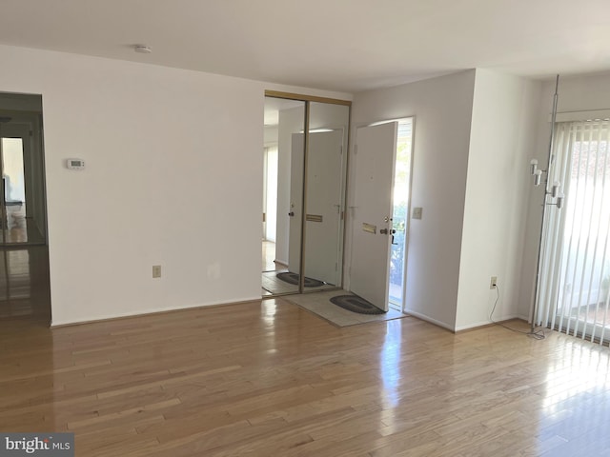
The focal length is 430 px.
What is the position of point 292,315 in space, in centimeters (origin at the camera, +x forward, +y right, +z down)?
(456, -14, 92)

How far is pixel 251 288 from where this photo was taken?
498cm

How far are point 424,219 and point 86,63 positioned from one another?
3532mm

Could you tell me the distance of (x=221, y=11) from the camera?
2.67 m

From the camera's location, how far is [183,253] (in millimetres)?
4527

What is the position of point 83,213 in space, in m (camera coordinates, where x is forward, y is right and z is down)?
(4.01, -2.05, -0.14)

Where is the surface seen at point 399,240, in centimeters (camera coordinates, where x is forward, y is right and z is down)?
(546, 120, 15)

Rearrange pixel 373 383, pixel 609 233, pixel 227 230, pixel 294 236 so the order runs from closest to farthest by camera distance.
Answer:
pixel 373 383 → pixel 609 233 → pixel 227 230 → pixel 294 236

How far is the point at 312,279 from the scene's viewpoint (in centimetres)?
588

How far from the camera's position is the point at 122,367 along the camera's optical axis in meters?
3.23

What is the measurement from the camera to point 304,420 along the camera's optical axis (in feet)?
8.52

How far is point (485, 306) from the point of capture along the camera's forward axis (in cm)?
441

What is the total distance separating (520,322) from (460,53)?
284cm

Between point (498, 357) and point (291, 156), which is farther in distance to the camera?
point (291, 156)

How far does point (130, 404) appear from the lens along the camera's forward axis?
8.90 feet

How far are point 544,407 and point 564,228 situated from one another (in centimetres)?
208

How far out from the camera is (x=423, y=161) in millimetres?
4473

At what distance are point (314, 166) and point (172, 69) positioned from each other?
2.10 meters

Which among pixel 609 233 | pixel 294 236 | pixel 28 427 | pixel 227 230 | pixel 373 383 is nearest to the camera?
pixel 28 427

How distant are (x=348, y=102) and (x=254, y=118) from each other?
4.40 ft

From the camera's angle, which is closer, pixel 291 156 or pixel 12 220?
pixel 291 156

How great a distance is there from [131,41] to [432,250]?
10.9 ft

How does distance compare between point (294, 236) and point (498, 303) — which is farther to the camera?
point (294, 236)
